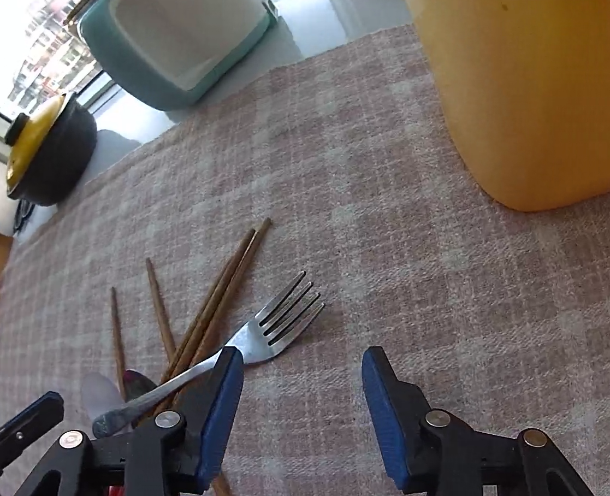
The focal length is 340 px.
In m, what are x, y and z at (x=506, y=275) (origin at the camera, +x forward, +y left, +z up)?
(0.124, -0.086, -0.010)

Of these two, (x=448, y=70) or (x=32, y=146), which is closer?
(x=448, y=70)

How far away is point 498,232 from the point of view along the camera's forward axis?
0.434 feet

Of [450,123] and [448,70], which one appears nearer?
[448,70]

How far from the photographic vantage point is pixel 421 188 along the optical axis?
6.14 inches

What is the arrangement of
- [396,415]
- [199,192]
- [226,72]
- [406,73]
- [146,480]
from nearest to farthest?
[146,480] → [396,415] → [406,73] → [199,192] → [226,72]

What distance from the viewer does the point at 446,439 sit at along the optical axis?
0.065m

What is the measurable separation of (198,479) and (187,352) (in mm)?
118

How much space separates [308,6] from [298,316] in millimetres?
307

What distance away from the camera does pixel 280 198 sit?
191 mm

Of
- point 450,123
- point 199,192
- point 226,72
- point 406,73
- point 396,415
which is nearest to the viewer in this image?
point 396,415

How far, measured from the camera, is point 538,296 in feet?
0.377

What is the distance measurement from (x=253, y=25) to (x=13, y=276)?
50.5cm

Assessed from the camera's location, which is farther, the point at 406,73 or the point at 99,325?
the point at 99,325

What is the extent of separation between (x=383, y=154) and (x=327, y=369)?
113 millimetres

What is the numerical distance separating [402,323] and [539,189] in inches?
3.20

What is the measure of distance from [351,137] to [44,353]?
35.8cm

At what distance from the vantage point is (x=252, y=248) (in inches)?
7.20

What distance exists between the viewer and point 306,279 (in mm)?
166

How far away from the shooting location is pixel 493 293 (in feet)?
0.408

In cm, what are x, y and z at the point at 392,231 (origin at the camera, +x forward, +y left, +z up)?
(15.5, -4.1, 0.8)

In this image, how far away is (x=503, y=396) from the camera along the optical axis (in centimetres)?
10.7

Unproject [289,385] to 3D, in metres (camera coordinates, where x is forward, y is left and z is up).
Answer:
(0.149, 0.007, -0.064)
